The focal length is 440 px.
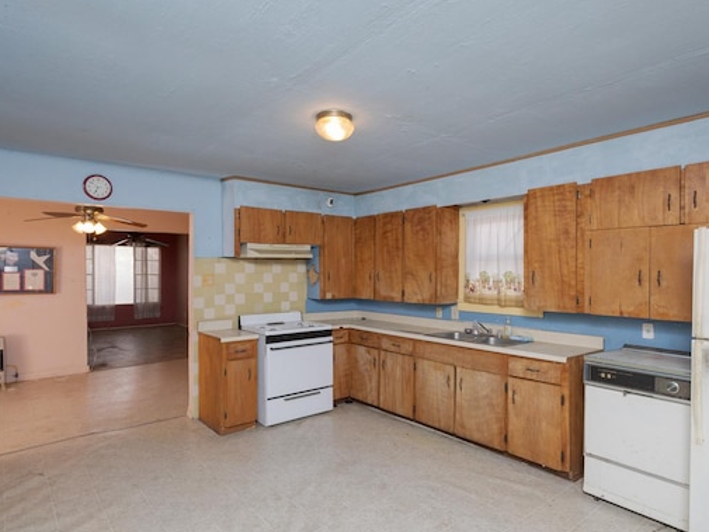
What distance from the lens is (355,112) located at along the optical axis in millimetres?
2672

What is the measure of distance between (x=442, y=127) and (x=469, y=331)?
6.71ft

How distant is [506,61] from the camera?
79.5 inches

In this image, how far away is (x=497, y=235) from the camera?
4130mm

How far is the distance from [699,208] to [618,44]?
4.41ft

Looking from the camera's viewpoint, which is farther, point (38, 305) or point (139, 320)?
point (139, 320)

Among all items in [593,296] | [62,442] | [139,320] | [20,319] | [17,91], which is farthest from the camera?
[139,320]

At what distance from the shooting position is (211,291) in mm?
4539

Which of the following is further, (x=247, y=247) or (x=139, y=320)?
(x=139, y=320)

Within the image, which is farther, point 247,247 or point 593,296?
point 247,247

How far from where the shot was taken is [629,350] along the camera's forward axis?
299 centimetres

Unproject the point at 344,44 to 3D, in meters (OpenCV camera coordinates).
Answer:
(-0.04, -0.93, 1.87)

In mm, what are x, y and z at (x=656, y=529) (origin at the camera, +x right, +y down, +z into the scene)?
(1705, 1491, 2383)

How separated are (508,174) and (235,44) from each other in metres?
2.66

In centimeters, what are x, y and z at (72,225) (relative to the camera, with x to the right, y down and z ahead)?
(-397, -57, 626)

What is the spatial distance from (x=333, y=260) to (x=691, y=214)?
3.40m

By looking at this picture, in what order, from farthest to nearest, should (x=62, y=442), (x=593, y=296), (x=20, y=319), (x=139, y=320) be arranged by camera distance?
(x=139, y=320) > (x=20, y=319) > (x=62, y=442) > (x=593, y=296)

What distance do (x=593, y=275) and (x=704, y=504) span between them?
147cm

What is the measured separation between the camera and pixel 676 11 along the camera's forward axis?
164 cm

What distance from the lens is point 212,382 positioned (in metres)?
4.12

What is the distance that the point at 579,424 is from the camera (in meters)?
3.01

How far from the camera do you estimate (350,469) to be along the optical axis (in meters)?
3.20

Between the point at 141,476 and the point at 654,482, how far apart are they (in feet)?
11.0
